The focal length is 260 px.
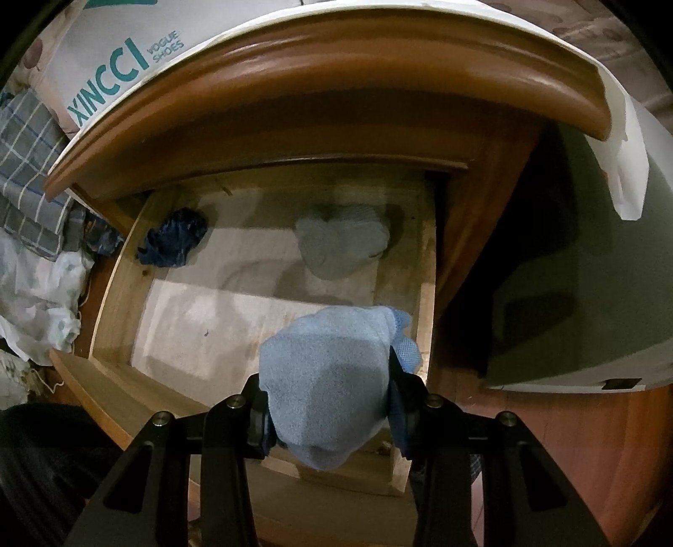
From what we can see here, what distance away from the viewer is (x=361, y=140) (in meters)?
0.113

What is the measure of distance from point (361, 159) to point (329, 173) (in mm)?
182

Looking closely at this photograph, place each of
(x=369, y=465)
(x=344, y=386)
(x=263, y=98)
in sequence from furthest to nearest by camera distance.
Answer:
1. (x=369, y=465)
2. (x=344, y=386)
3. (x=263, y=98)

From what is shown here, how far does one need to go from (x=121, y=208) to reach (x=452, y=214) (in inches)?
15.03

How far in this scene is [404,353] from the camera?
0.110 metres

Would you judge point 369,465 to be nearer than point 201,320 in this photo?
Yes

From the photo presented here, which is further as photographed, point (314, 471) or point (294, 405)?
point (314, 471)

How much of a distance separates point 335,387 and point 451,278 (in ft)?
0.575

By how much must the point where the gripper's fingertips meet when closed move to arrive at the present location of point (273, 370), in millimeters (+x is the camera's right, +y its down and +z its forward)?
(-24, -5, -38)

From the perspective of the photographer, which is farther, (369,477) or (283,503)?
(369,477)

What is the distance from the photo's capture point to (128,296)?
26.8 centimetres

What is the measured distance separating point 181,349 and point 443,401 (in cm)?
28.6

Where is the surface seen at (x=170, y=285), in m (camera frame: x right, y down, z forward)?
(-0.220, -0.001, 0.298)

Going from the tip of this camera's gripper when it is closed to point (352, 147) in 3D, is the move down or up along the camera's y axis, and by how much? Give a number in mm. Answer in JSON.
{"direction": "up", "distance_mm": 106}

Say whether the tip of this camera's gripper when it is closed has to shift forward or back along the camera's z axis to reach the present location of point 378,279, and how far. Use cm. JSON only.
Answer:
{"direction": "forward", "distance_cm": 12.3}

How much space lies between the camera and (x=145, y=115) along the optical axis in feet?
0.235

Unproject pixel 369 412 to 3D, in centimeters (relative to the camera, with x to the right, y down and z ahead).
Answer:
(1.3, 4.7, 8.9)

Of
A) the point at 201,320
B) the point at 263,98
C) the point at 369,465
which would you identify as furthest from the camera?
the point at 201,320

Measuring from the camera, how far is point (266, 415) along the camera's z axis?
0.078 metres

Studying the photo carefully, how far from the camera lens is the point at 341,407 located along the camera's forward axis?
8.6 cm

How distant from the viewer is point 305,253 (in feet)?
0.898

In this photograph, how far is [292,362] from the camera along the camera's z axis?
9.2 centimetres

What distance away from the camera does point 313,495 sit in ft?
0.380

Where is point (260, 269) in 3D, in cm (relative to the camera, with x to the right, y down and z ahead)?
(-8.3, -1.9, 28.1)

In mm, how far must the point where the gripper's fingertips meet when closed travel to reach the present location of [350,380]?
40

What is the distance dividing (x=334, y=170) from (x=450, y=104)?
221 mm

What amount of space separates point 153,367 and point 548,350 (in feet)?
1.439
